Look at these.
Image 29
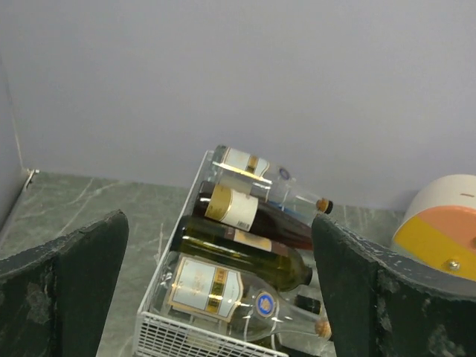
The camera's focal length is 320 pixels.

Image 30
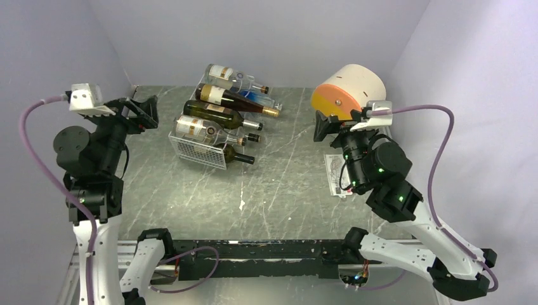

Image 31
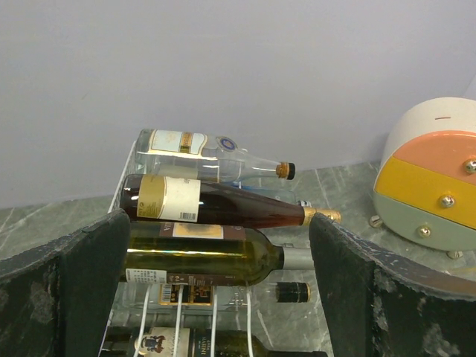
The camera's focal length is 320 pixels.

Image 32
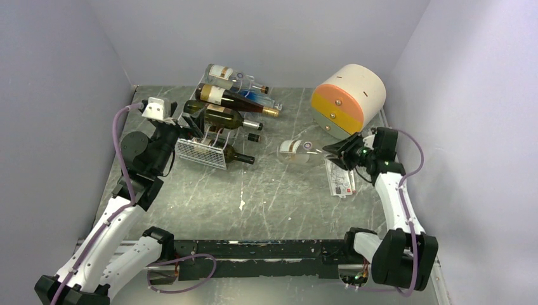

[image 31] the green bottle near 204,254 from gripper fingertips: 9.2 in
